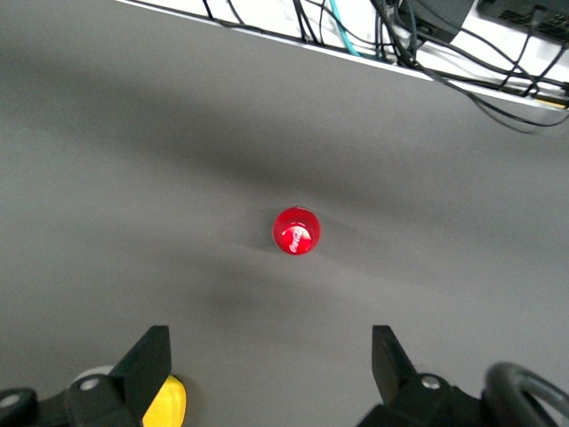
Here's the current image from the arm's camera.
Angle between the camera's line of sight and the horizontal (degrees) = 88
